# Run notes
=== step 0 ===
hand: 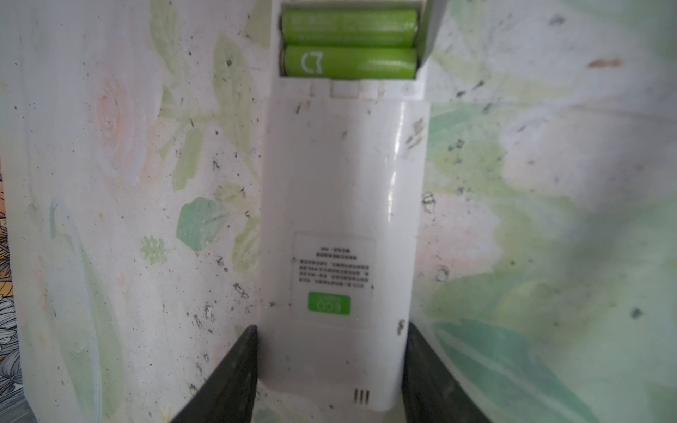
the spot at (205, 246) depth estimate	15.2 cm.
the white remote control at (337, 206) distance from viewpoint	7.8 cm.
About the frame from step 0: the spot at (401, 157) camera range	7.5 cm.
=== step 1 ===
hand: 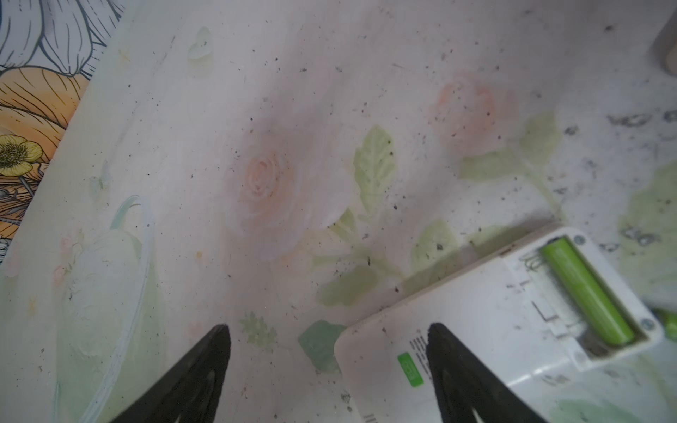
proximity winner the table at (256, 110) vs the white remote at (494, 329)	The white remote.
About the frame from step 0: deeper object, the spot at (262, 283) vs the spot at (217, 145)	The spot at (217, 145).
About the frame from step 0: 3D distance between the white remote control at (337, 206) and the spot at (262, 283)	3.9 cm.
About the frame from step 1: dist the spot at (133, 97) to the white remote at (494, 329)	39.1 cm.
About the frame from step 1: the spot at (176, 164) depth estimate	23.6 cm.
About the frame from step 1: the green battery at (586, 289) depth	10.6 cm.
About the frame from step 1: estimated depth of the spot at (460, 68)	14.6 cm.
